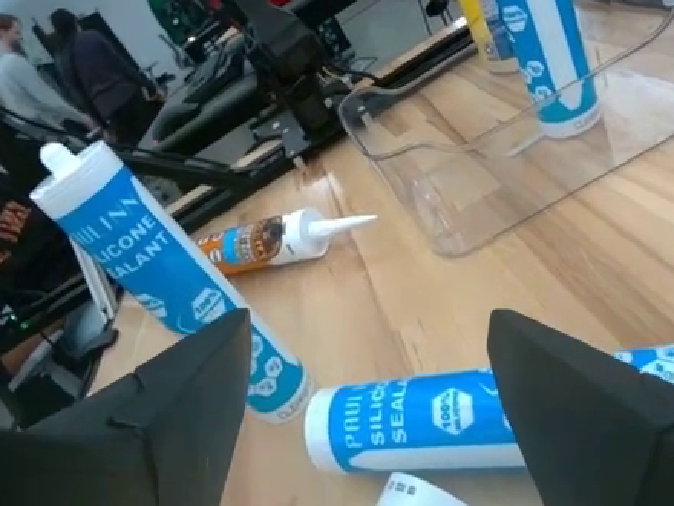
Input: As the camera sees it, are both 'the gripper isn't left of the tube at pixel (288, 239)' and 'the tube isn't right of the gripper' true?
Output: Yes
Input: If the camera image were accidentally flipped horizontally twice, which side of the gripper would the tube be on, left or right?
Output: Left
